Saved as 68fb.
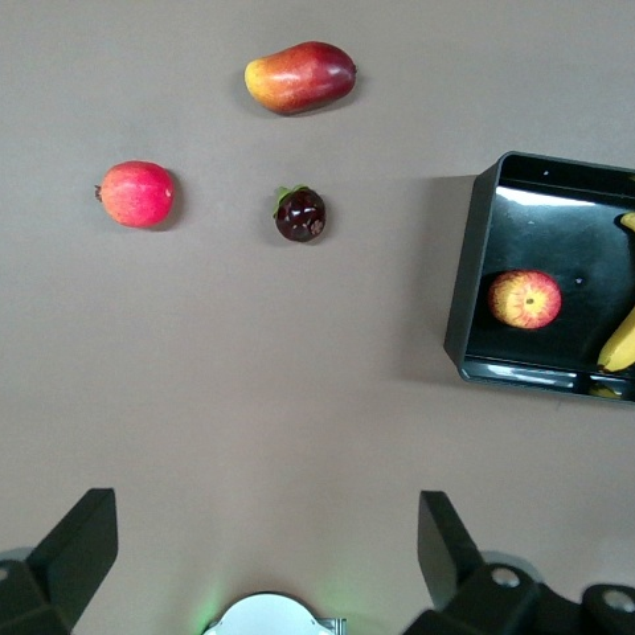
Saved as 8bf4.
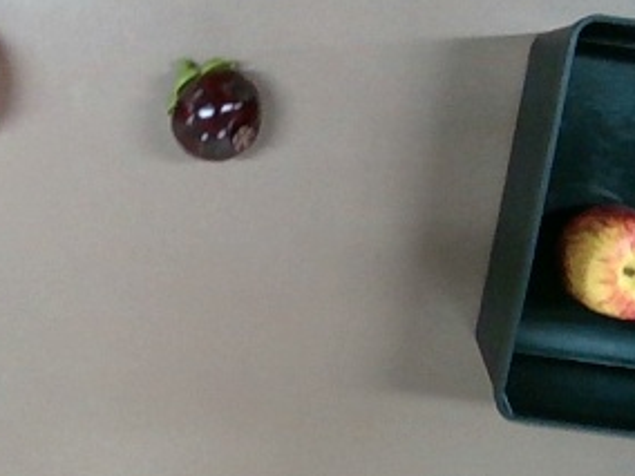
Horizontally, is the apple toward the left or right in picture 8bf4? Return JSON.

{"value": "right"}

